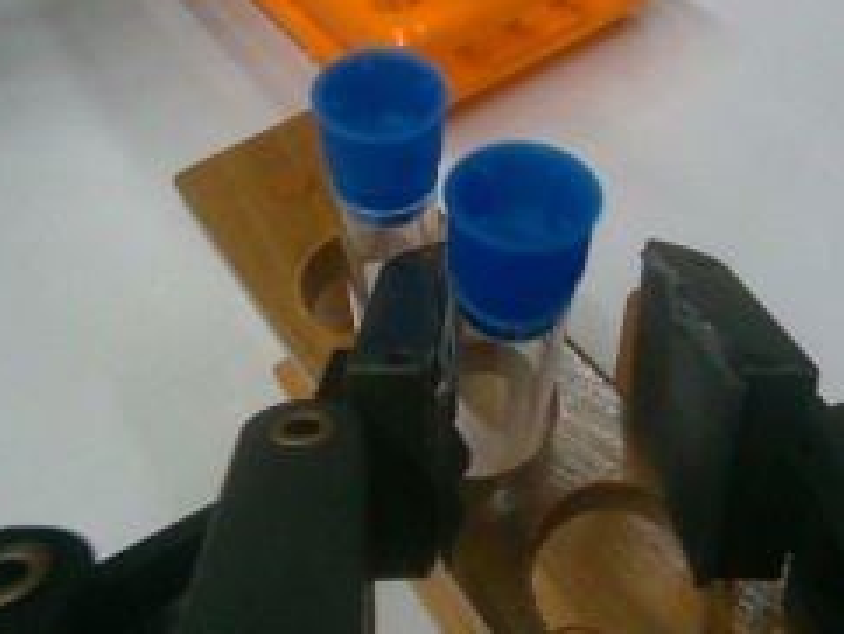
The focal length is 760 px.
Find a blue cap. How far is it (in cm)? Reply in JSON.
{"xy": [520, 190], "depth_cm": 6.9}
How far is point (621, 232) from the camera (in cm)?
23.9
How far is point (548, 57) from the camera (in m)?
0.296
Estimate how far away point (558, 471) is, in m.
0.086
